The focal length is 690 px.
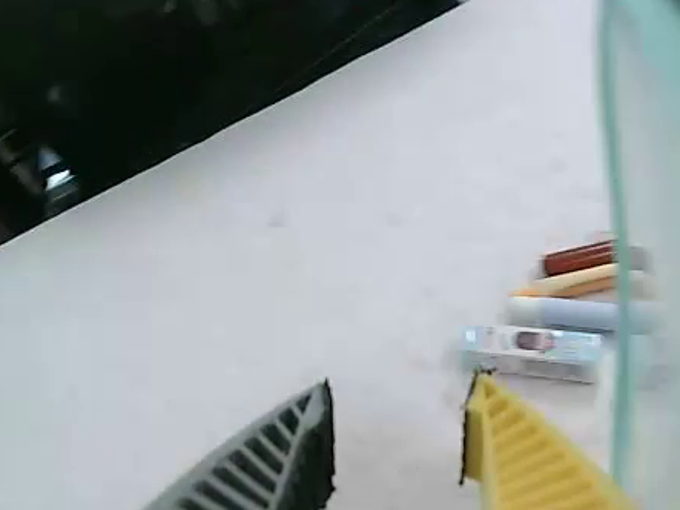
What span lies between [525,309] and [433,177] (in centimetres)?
12.6

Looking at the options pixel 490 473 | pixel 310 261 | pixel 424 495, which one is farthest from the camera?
pixel 310 261

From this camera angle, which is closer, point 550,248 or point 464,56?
point 550,248

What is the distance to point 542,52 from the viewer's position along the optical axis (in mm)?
482

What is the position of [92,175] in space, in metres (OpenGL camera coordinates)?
(-0.255, 0.081, -0.737)

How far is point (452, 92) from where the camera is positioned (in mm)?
482

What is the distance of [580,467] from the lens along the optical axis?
10.4 centimetres

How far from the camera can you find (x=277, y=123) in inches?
20.63

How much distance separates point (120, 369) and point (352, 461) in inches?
6.30

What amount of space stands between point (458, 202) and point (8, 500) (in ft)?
0.947

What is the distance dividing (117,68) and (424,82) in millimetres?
307

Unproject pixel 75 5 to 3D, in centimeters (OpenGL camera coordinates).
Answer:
(-21.7, 20.6, -59.4)

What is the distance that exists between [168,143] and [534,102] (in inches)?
16.25

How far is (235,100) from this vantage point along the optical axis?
0.719 meters

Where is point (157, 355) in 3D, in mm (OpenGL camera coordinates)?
(-104, -57, -399)

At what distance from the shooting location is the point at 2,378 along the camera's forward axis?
42.3 cm

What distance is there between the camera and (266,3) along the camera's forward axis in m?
0.664

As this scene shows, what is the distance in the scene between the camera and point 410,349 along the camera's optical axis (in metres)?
0.345

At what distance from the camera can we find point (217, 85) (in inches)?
27.63

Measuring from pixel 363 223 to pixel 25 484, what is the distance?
231mm

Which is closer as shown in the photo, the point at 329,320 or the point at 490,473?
the point at 490,473

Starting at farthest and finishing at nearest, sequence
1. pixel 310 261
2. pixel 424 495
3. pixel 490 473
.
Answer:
pixel 310 261 → pixel 424 495 → pixel 490 473
